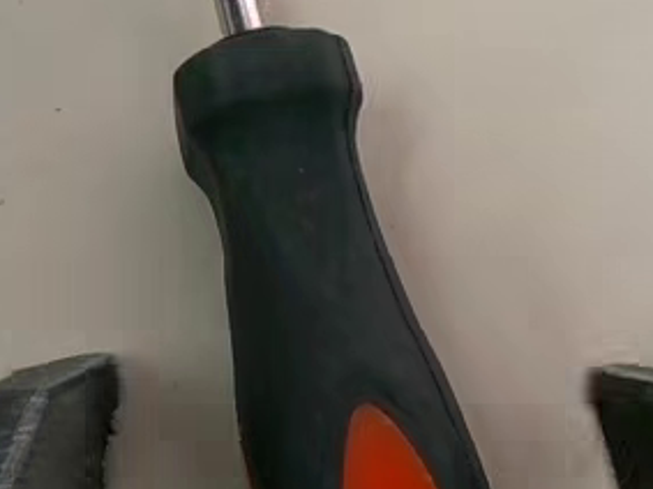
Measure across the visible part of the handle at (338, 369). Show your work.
Physical size ≈ 2.0 cm
Opposite edges: (236, 398), (427, 344)
Size in the image = √((427 − 236)² + (398 − 344)²) = 198 px
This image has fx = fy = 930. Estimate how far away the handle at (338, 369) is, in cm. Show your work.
Depth = focal length × physical size / size in the image = 930 × 2.0 / 198 = 9.4 cm
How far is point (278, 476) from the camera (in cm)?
9.1
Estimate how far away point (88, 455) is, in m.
0.096
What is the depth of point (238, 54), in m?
0.097
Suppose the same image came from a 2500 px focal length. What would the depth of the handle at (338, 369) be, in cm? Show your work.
Depth = focal length × physical size / size in the image = 2500 × 2.0 / 198 = 25.3 cm
